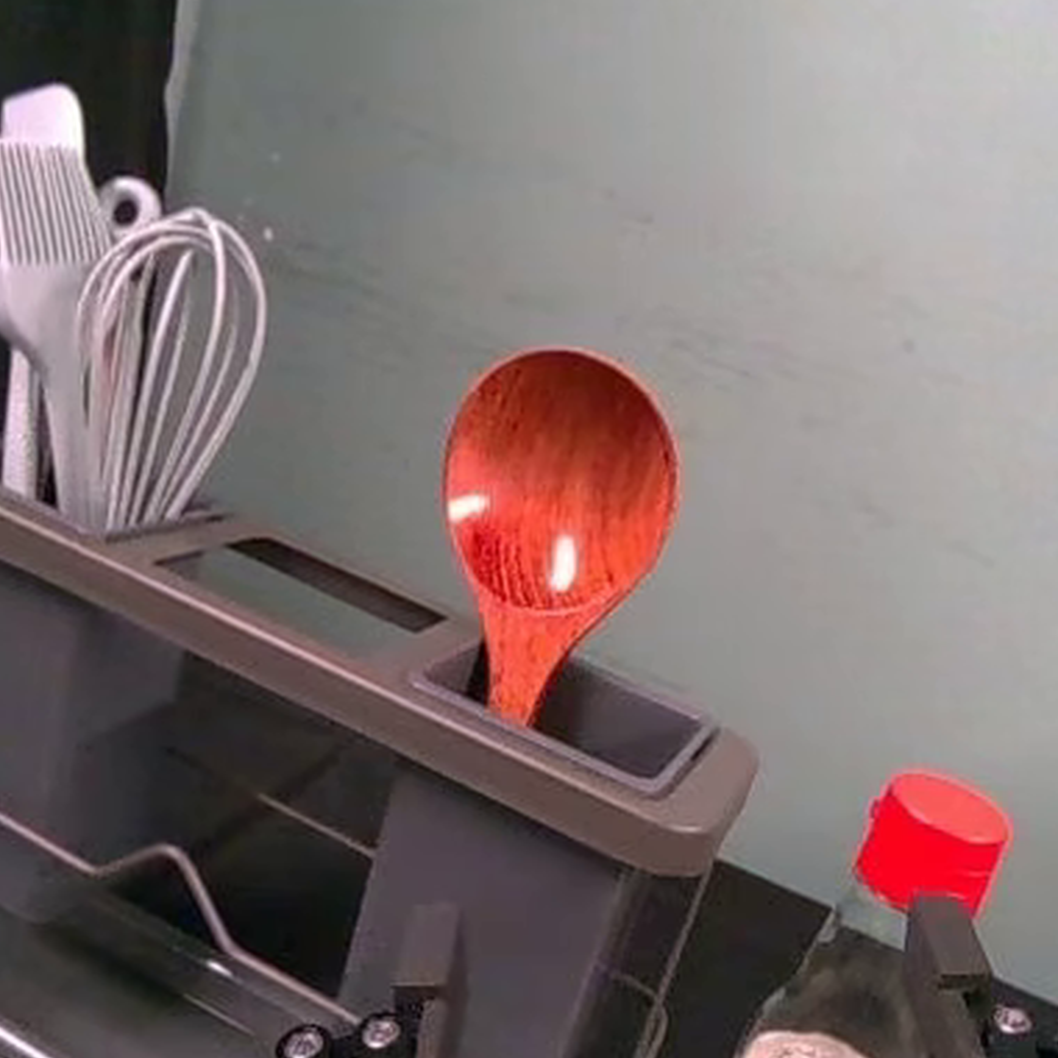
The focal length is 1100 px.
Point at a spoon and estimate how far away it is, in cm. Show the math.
Position in the image: (561, 452)
Endpoints: (457, 553), (675, 505)
Size in the image = √((675 − 457)² + (553 − 505)²) = 223 px
Physical size ≈ 5.6 cm
Depth = focal length × physical size ÷ size in the image = 1100 × 5.6 ÷ 223 = 27.6 cm
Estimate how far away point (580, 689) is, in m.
0.287
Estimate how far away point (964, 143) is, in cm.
71.9
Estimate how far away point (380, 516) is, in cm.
90.0
